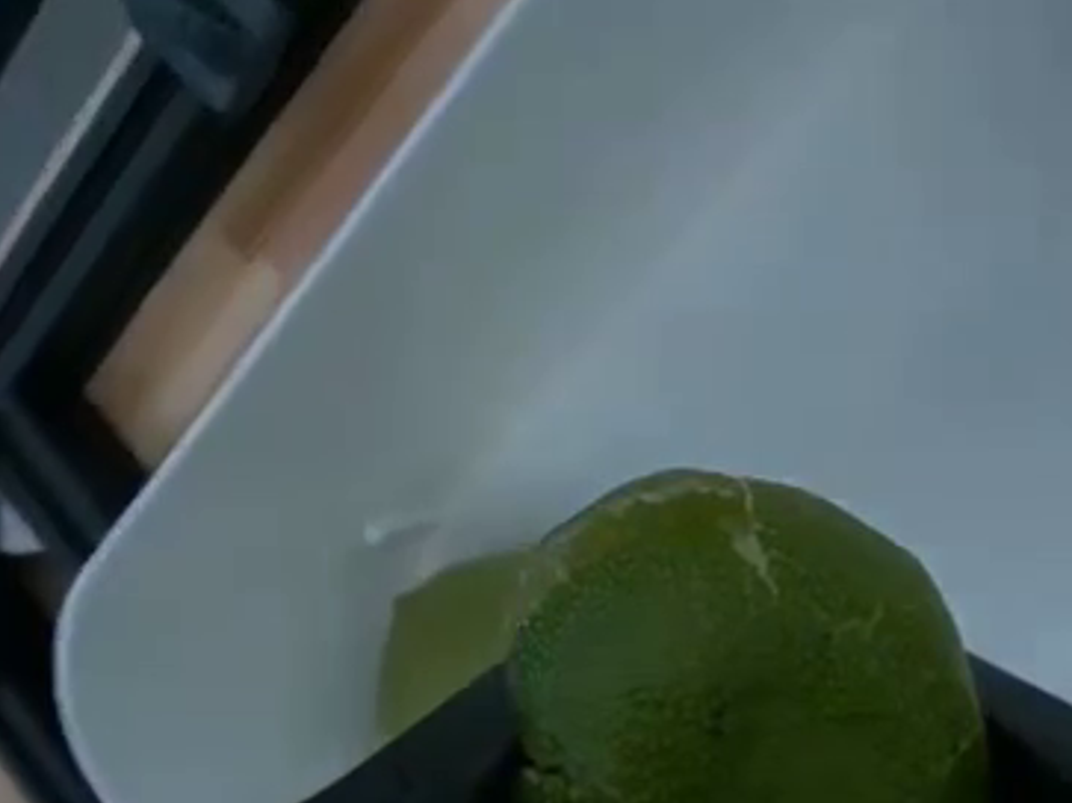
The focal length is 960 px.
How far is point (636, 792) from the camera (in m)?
0.074
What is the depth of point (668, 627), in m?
0.075
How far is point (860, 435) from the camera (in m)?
0.174
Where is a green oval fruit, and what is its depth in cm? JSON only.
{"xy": [754, 780], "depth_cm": 7.4}
